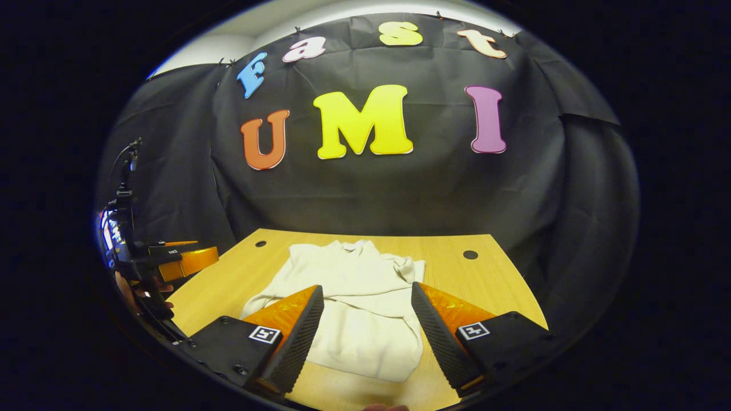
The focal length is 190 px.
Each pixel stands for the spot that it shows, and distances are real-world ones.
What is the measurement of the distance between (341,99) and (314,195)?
0.455m

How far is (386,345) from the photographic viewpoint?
25.2 cm

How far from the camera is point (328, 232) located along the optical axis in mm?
803

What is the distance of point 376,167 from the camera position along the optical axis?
63.9 centimetres

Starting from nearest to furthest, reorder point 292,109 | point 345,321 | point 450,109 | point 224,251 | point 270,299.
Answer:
point 345,321, point 270,299, point 450,109, point 292,109, point 224,251

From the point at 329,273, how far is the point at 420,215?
413 millimetres

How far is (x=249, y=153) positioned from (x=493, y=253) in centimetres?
113.0

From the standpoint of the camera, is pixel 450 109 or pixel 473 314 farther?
pixel 450 109

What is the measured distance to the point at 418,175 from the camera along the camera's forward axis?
61.9 centimetres

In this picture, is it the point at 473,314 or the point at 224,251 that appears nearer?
the point at 473,314

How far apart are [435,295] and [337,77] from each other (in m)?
0.796

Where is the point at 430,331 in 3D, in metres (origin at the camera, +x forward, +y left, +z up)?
(0.089, -0.042, -0.090)

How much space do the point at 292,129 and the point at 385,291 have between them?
741 mm

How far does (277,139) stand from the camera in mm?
672

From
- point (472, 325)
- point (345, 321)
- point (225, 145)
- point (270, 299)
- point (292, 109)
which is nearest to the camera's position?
point (472, 325)

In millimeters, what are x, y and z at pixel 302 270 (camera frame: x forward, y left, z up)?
(477, 181, -195)

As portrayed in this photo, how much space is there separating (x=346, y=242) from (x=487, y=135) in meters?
0.702

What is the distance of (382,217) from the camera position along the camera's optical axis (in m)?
0.715

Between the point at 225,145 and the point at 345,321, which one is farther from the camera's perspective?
the point at 225,145

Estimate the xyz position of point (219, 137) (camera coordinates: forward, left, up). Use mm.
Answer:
(704, 832, 466)

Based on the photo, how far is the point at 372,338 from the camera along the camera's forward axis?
0.879 ft

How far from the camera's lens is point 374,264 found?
0.513 metres

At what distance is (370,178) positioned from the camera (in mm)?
660
